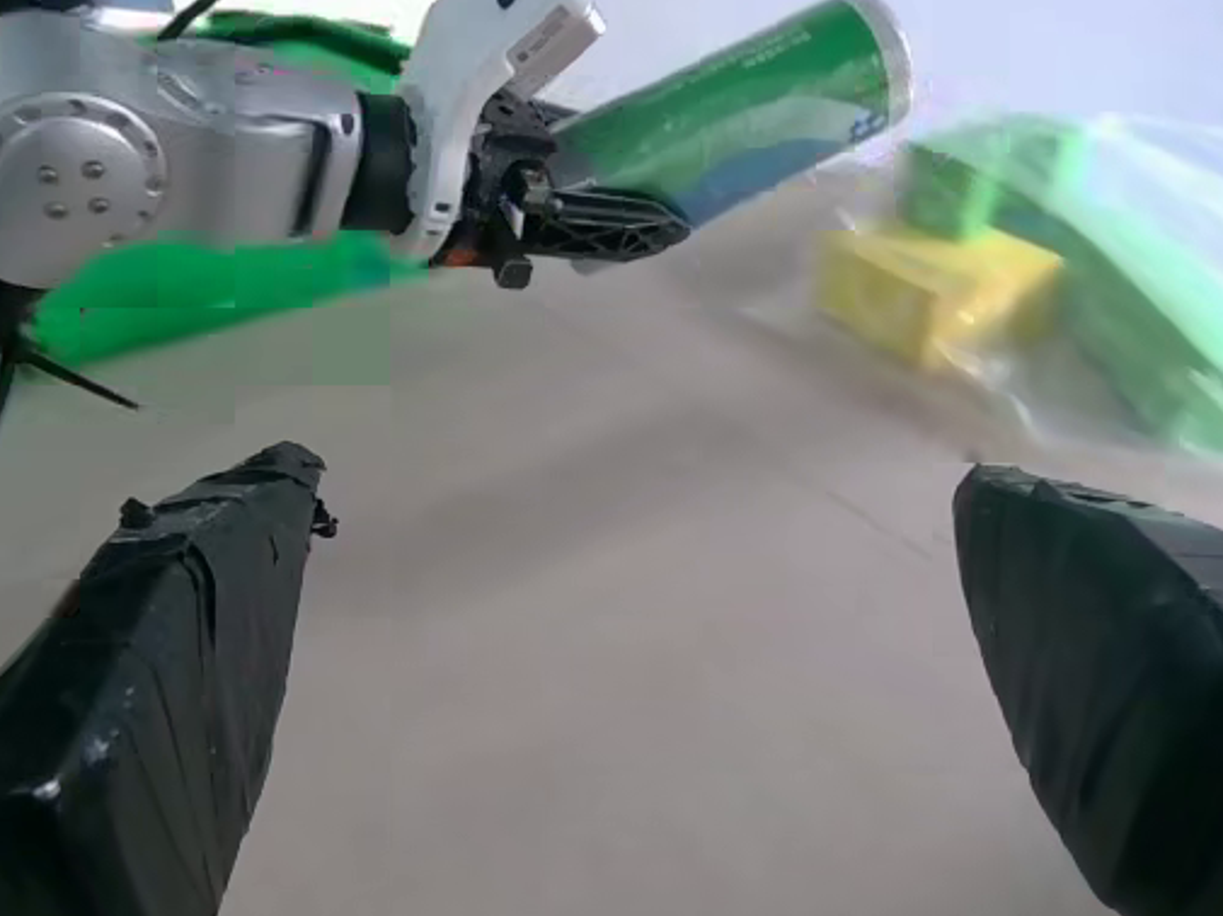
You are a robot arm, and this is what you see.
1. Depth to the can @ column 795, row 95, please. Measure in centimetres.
37.0cm.
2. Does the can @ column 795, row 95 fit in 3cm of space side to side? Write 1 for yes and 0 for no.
0
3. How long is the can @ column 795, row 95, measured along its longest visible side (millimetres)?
132mm.
